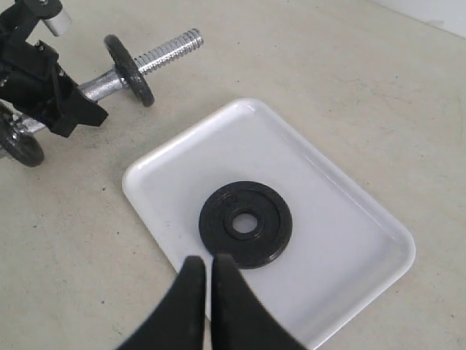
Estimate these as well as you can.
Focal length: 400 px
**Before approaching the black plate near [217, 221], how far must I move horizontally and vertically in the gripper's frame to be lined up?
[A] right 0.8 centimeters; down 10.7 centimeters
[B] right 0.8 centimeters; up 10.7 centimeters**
A

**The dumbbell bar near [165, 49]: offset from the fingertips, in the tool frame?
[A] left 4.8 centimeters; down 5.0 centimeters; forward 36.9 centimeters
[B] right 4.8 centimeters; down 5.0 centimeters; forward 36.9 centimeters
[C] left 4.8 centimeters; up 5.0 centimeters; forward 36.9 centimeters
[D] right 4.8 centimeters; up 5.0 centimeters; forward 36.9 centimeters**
C

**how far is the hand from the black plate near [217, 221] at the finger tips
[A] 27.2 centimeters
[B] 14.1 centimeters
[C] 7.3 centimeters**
A

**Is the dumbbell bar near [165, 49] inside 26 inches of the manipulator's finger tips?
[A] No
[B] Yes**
B

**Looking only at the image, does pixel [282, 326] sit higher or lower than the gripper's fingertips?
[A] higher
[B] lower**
B

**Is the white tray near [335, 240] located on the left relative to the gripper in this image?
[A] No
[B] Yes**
A

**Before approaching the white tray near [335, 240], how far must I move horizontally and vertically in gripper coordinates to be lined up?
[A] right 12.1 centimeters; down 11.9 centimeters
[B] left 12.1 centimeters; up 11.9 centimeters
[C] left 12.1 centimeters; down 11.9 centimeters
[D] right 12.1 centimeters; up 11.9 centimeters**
A

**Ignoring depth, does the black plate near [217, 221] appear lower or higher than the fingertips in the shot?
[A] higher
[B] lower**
A

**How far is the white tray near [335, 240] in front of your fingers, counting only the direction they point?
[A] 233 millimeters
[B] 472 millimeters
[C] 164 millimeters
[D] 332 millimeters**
A

